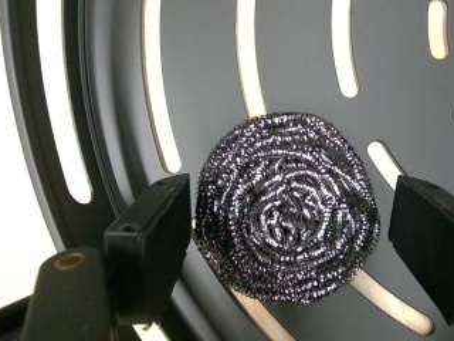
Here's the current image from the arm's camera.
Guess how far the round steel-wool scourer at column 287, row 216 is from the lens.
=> 9.3 centimeters
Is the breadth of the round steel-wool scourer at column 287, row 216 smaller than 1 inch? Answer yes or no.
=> no
